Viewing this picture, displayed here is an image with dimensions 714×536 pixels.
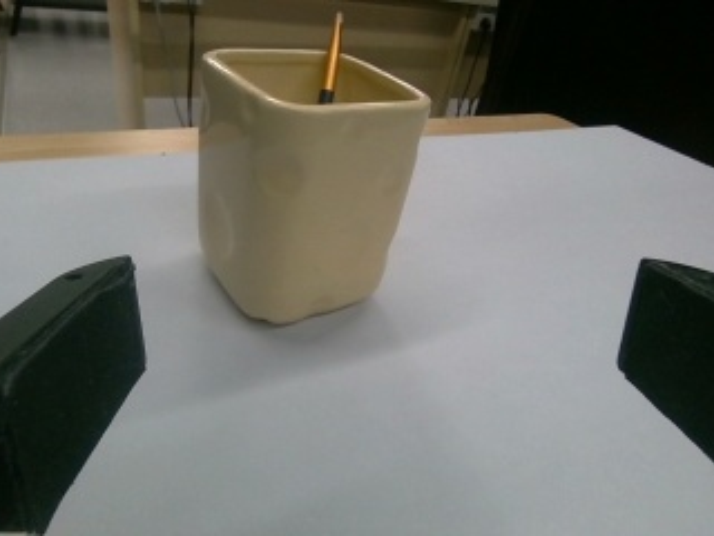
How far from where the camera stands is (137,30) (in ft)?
4.406

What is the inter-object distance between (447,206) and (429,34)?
1.632 m

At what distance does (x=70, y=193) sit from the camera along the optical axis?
30.5cm

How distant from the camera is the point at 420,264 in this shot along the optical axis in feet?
1.028

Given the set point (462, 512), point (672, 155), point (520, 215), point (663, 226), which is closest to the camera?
point (462, 512)

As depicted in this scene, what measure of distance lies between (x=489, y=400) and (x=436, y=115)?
1932mm

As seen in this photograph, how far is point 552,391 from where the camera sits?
242mm

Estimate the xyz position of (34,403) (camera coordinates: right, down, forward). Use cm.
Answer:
(-4.1, 1.7, 5.9)

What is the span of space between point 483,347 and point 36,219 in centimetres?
26.6

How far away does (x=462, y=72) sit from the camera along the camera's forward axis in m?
1.940

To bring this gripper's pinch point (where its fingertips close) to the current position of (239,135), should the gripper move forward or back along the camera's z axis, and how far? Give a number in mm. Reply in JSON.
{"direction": "forward", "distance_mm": 77}

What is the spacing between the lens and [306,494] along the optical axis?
17.5 cm

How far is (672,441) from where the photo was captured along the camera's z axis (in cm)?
23.1

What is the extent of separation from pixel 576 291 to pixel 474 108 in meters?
1.897

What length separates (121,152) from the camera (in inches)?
16.10

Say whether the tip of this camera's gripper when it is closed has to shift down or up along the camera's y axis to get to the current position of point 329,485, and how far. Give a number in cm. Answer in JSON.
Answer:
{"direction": "down", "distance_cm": 7.9}

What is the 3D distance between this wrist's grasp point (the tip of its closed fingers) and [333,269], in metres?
0.115

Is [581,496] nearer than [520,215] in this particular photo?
Yes

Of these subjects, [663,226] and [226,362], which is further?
[663,226]

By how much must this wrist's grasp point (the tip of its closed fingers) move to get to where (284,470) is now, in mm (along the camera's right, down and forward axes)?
(-31, 74, 69)

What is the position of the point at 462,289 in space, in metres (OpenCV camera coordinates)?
(0.064, 0.013, 0.299)

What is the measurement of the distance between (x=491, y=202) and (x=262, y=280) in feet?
0.824

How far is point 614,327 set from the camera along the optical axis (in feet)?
0.971

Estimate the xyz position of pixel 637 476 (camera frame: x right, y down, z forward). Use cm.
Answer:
(11.9, 8.9, 21.1)

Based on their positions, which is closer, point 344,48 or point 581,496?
point 581,496

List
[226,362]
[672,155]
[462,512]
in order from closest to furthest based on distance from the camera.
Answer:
[462,512], [226,362], [672,155]

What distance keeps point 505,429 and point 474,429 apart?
0.59 inches
